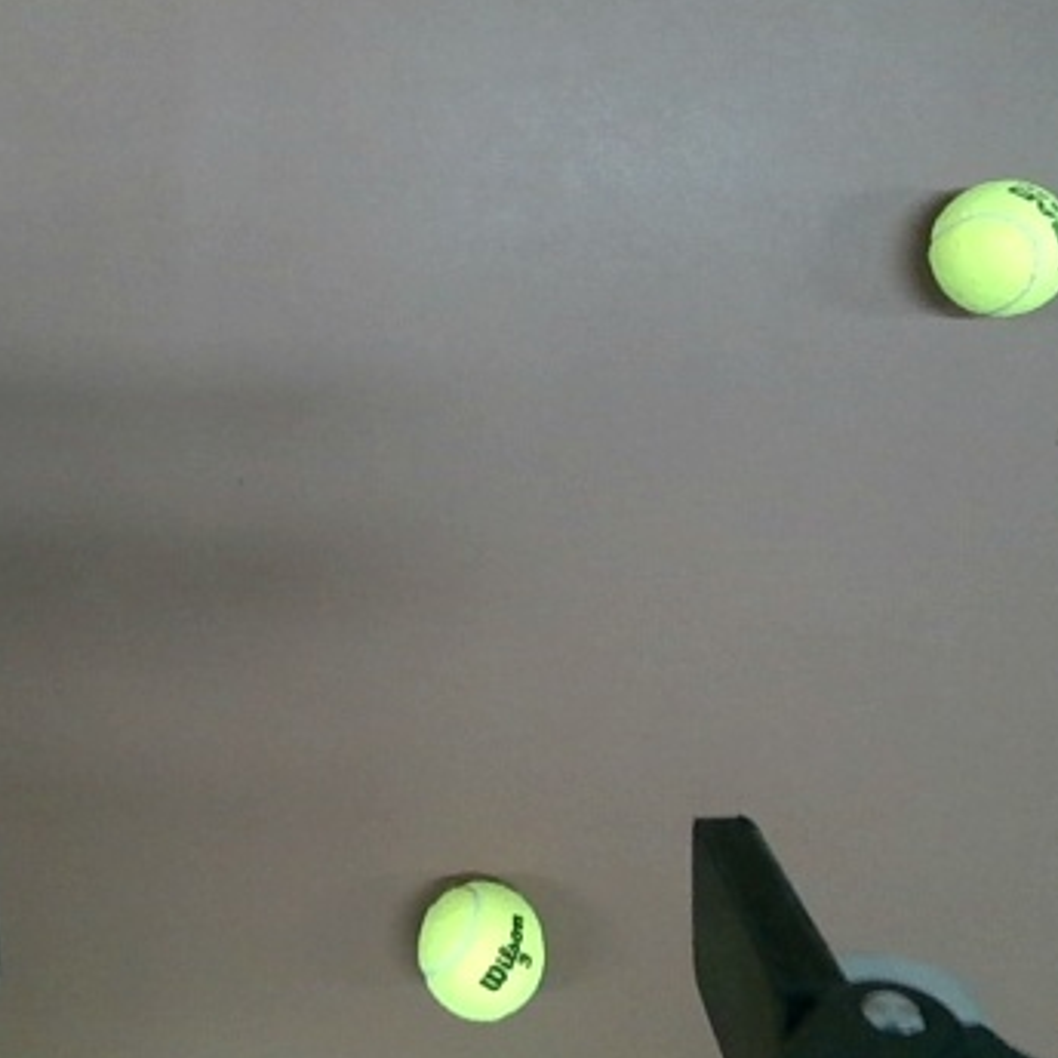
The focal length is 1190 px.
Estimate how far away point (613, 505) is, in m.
0.631
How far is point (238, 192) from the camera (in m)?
0.608
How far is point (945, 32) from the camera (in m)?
0.594
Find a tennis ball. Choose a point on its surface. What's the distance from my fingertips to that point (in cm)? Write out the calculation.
Where the fingertips would meet: pixel (344, 838), depth ≈ 16.4 cm
Tennis ball: pixel (1007, 238), depth ≈ 55.7 cm
Forward = object depth - fingertip depth = 55.7 - 16.4 = 39.3 cm
Right of the fingertips ≈ 28.6 cm
Down from the fingertips ≈ -13.8 cm
Total distance = √(forward² + right² + down²) = √(39.3² + 28.6² + (-13.8)²) = 50.5 cm
